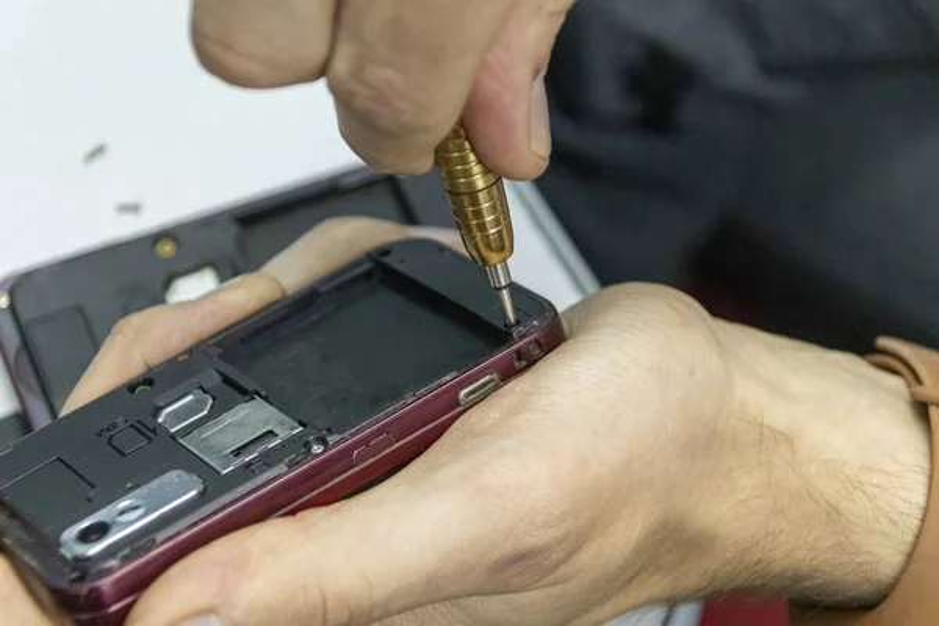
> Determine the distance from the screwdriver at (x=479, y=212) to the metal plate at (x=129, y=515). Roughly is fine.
0.10 m.
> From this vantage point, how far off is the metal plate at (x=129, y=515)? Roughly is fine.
0.32 m.
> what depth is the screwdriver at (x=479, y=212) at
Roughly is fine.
0.36 m.
